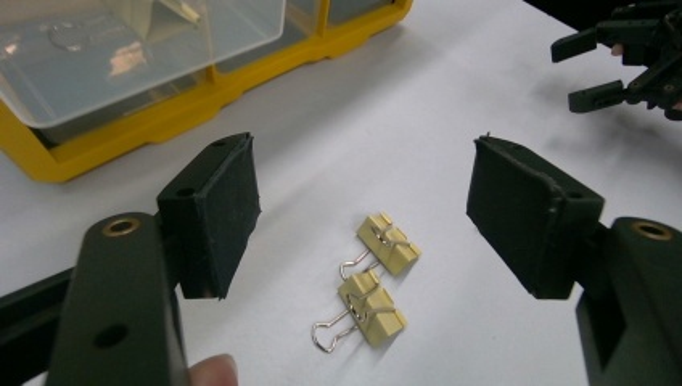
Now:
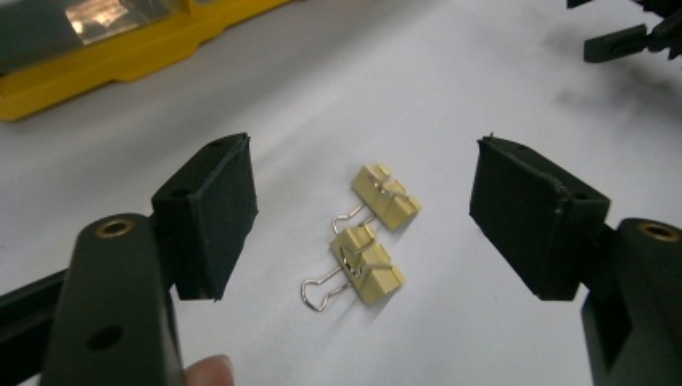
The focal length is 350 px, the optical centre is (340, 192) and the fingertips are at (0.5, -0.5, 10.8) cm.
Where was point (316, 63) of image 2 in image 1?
[323, 120]
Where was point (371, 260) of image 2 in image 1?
[376, 304]
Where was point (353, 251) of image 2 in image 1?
[358, 297]
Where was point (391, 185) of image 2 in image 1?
[393, 233]
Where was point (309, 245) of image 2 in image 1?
[319, 290]
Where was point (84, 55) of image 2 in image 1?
[124, 124]
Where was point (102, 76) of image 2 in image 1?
[137, 140]
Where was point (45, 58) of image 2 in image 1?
[92, 128]
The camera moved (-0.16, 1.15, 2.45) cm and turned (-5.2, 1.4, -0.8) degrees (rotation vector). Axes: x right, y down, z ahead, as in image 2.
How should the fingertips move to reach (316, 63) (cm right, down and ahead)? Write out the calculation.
In image 1: (323, 120)
Lens distortion: small
With the camera's turn undone = (323, 120) rotated by (5.2, -1.4, 0.8) degrees = (315, 86)
Shift in y = 86 - 63 = 23 px
Pixels from centre = 86 - 192 = -106 px
Depth = (focal length * move down - pixels from centre * move ahead) / shift = (350 * 1.15 - (-106) * 2.45) / 23 = (402.5 - (-259.7)) / 23 = 662.2 / 23 = 28.8 cm
Right of the camera = (x - centre x) * depth / focal length = (316 - 340) * 28.8 / 350 = -2.0 cm
Down from the camera = (y - centre y) * depth / focal length = (63 - 192) * 28.8 / 350 = -10.6 cm
From the fingertips = (right, down, depth) - fingertips = (-2.0, -10.6, 28.8) - (0.5, -0.5, 10.8) = (-2.5, -10.1, 18.0) cm
Between the fingers? no
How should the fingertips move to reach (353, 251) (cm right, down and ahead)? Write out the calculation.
In image 1: (358, 297)
Lens distortion: small, but there's too little parallax to triangulate reliably
Depth by eye ≈ 19.1 cm
Right of the camera = (x - centre x) * depth / focal length = (353 - 340) * 19.1 / 350 = 0.7 cm
Down from the camera = (y - centre y) * depth / focal length = (251 - 192) * 19.1 / 350 = 3.2 cm
From the fingertips = (right, down, depth) - fingertips = (0.7, 3.2, 19.1) - (0.5, -0.5, 10.8) = (0.2, 3.7, 8.3) cm
Between the fingers? no
